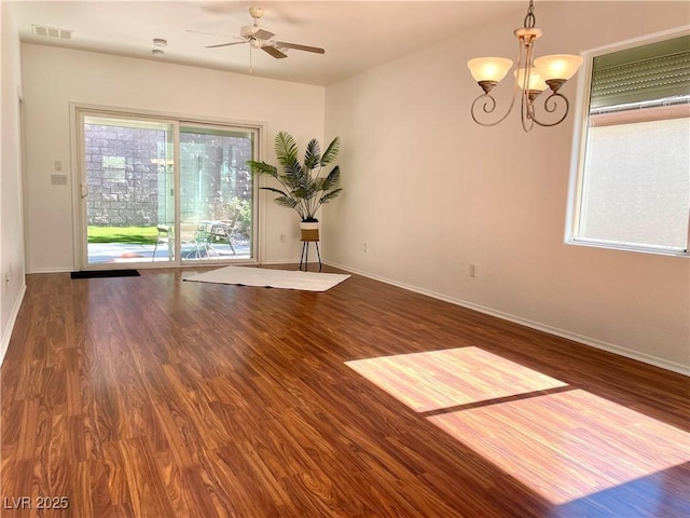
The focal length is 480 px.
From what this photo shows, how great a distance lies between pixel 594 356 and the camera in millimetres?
3408

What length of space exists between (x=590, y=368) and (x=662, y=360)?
0.53 m

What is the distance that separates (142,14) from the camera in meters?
4.59

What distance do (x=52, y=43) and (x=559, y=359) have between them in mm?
6307

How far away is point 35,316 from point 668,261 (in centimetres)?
477

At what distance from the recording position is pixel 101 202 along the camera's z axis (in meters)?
6.29

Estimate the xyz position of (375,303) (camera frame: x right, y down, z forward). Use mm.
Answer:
(312, 455, 4879)

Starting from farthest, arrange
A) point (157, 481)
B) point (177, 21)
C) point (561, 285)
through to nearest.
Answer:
point (177, 21), point (561, 285), point (157, 481)

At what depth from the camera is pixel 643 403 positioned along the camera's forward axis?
2615 mm

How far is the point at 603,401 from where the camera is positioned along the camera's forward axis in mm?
2609

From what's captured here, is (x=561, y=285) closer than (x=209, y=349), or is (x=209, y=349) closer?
(x=209, y=349)

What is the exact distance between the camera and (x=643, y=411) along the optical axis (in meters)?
2.50

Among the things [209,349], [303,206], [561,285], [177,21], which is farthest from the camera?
[303,206]

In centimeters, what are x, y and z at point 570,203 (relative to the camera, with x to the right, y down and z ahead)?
(181, -44, 384)

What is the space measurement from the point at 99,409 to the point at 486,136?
3882mm

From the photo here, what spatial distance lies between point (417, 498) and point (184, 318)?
2.83 meters

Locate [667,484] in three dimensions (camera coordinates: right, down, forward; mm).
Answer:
(1254, 873, 1863)

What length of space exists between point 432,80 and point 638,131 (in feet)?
7.70

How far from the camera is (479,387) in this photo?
2.78 m

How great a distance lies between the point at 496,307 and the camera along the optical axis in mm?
4531

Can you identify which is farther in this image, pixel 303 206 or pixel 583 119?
pixel 303 206

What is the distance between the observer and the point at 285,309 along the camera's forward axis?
4.51 m

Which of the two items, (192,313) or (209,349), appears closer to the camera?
(209,349)
